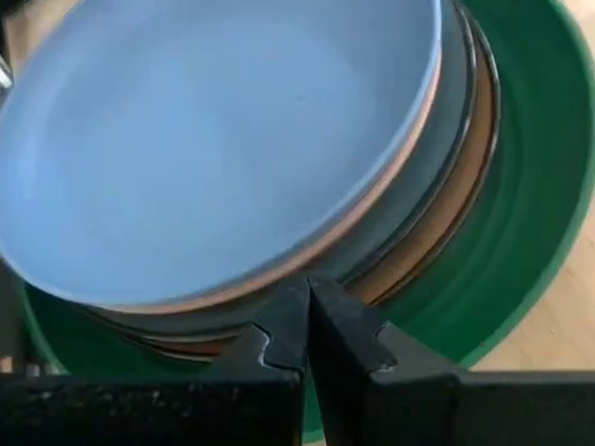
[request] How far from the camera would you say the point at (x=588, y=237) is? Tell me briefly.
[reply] Depth: 6 inches.
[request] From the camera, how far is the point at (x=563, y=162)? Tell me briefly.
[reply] Approximately 6 inches.
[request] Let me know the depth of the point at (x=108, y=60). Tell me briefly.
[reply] About 8 inches.
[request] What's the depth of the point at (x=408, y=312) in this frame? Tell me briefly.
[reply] Close to 6 inches.
